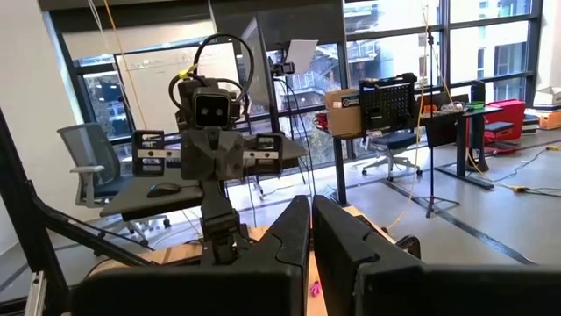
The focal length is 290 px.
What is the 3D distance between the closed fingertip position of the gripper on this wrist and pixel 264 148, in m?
0.286

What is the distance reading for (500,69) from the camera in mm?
4184

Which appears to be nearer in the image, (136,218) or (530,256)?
(136,218)

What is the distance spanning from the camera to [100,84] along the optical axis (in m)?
3.204

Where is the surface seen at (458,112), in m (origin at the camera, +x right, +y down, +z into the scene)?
(1.590, -0.415, 2.608)

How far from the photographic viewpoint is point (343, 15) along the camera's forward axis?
11.673 ft

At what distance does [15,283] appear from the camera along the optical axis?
7.469 ft

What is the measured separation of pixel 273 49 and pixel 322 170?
1.610m

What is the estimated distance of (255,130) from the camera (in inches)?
139.35

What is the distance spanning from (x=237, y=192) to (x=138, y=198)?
7.910 ft

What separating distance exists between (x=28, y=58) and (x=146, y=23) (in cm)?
117.2

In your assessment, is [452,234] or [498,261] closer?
[498,261]

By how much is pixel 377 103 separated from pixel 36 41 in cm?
333.0

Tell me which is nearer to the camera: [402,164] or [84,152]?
[84,152]

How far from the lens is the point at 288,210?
9.0cm

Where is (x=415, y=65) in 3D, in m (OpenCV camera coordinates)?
(1.786, -1.268, 3.886)

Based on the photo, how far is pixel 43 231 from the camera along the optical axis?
1.863 feet

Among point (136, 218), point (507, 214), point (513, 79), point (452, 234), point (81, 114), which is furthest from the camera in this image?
point (513, 79)

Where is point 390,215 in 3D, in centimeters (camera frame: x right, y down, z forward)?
(94.4, 52.2, 256.2)

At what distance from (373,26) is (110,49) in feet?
10.467

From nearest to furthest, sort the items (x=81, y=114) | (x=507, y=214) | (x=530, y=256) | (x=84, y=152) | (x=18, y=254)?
(x=530, y=256)
(x=507, y=214)
(x=84, y=152)
(x=18, y=254)
(x=81, y=114)

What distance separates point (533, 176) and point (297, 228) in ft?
12.502

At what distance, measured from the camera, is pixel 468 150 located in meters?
3.283

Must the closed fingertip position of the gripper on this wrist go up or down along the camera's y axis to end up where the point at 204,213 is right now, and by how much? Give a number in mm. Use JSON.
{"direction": "down", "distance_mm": 107}

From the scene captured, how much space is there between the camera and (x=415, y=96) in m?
2.426

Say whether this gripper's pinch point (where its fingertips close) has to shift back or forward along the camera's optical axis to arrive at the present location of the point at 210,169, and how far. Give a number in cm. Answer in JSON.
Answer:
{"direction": "forward", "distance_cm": 21.0}

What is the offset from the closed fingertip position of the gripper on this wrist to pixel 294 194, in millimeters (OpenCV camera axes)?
(90, 394, 3090)
